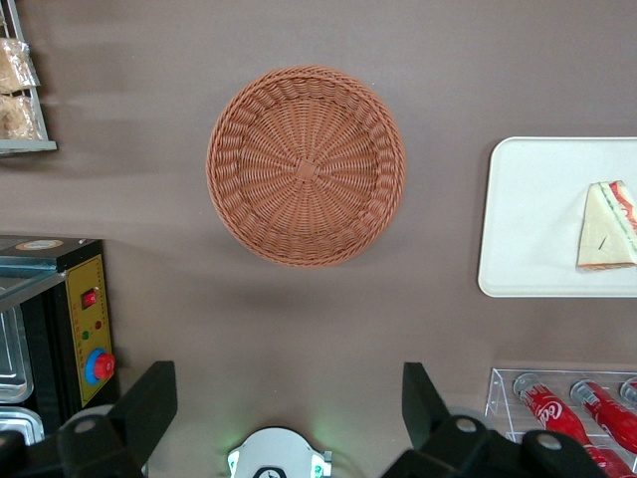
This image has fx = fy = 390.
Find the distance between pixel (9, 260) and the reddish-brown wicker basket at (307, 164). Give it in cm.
44.6
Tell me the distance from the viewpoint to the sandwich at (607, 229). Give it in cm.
60.4
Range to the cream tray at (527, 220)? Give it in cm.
63.2
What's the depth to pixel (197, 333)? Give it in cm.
69.5
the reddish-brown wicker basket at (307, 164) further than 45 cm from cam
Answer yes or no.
yes
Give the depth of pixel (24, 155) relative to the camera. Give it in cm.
62.3
